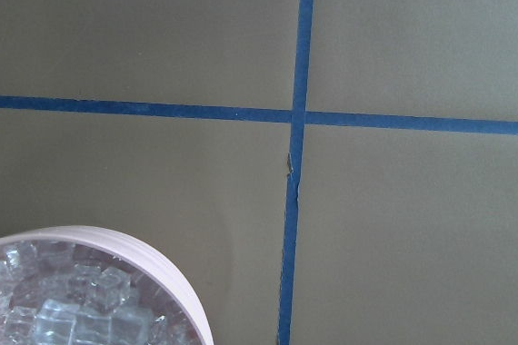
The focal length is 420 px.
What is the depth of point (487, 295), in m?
0.337
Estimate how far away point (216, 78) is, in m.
0.323
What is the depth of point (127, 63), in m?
0.324
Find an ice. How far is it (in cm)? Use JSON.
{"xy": [110, 287], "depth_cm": 28.9}
